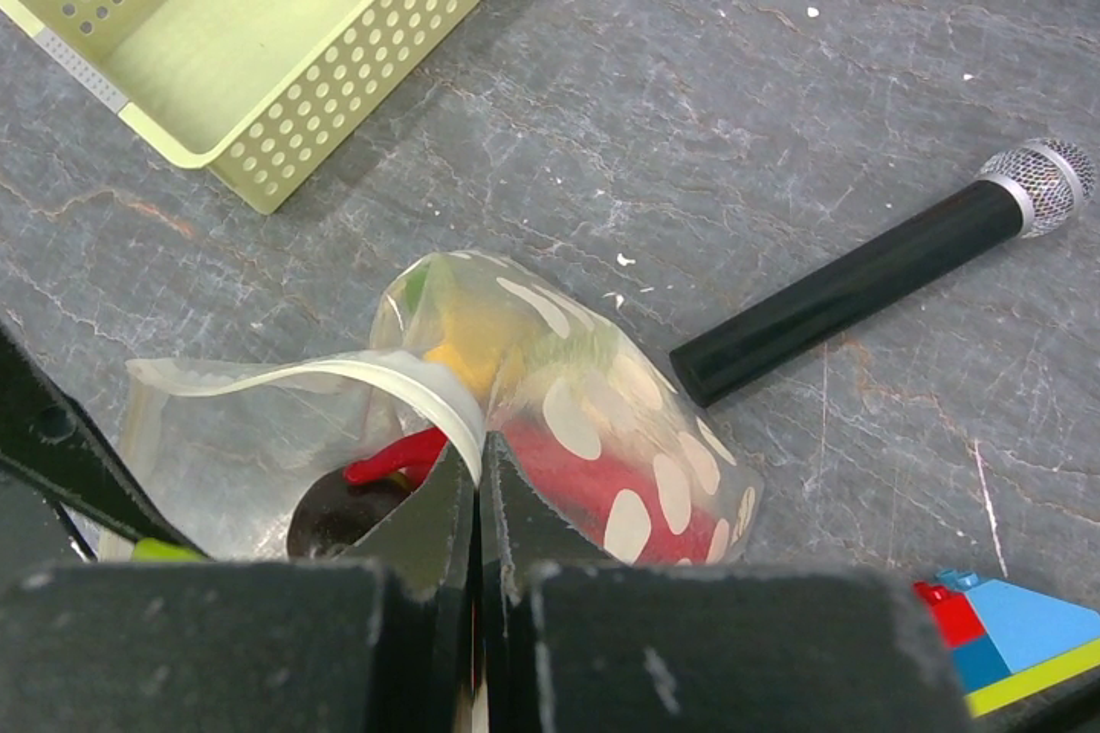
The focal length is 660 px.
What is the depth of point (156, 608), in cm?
3.3
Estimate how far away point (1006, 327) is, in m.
0.356
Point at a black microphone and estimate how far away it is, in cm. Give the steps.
Location: (882, 275)
Edges: (674, 370), (1087, 160)
Apparent size = sqrt((1087 - 674)^2 + (370 - 160)^2) = 463 px
Actual size: about 22.5 cm
Depth = focal length * actual size / apparent size = 660 * 22.5 / 463 = 32.1 cm
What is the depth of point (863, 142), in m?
0.387
